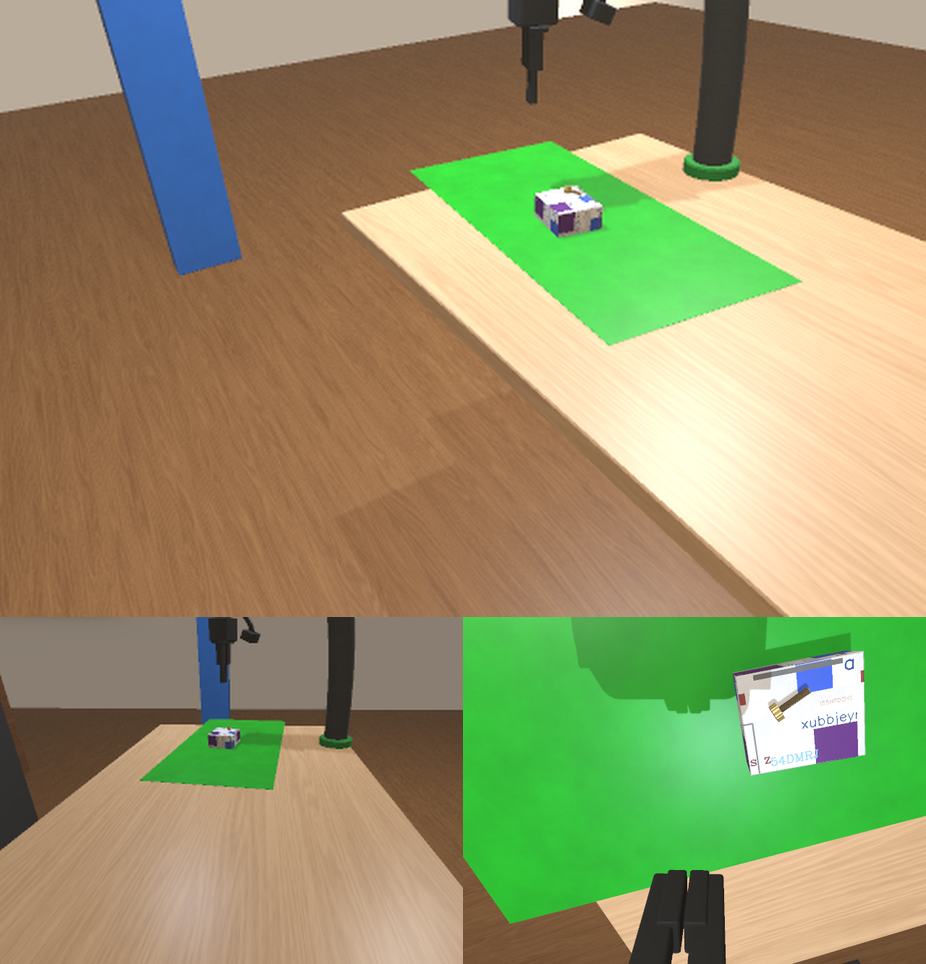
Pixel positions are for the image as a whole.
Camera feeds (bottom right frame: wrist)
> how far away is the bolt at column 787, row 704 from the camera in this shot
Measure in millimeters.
215 mm.
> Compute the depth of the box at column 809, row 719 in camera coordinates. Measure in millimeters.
226 mm.
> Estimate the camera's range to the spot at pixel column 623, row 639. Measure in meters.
0.246 m.
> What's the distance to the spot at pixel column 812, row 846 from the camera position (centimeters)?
30.7 cm.
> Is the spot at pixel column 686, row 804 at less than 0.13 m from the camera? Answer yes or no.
No.
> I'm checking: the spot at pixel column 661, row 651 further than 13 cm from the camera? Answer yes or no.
Yes.
